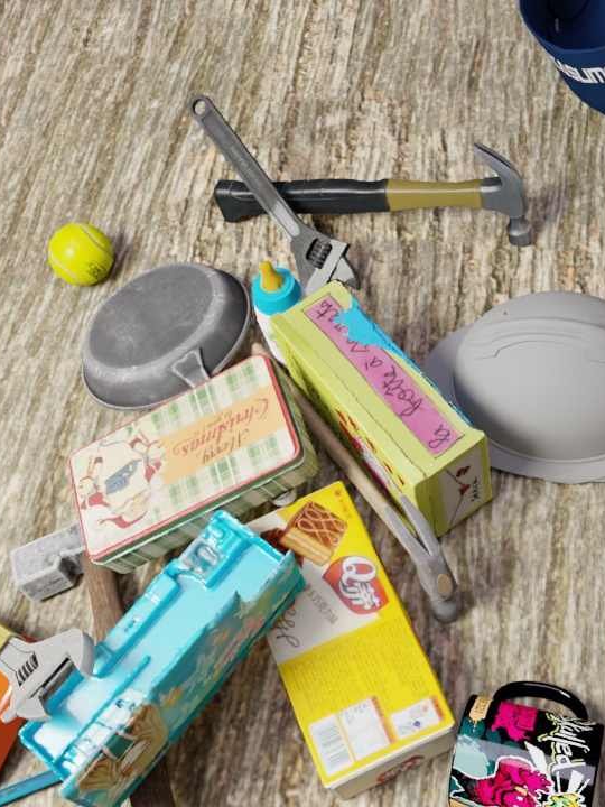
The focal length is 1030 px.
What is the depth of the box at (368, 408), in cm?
90.1
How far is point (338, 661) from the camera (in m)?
0.803
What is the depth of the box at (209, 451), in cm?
87.0
